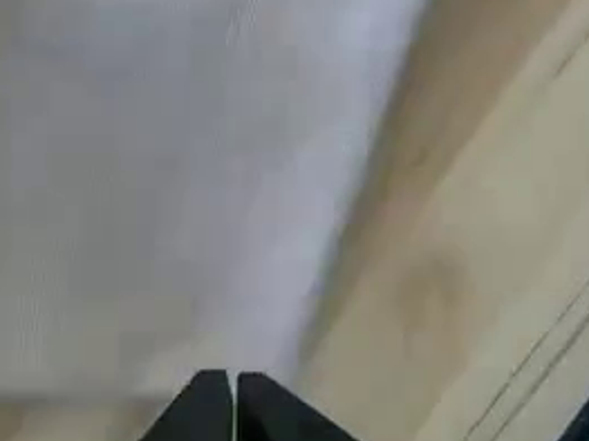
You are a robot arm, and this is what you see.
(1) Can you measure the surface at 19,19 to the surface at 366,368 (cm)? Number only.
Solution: 11.6
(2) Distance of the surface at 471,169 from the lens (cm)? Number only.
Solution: 18.3
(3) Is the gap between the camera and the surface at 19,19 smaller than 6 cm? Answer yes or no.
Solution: No.
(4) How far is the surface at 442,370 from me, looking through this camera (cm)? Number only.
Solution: 20.0
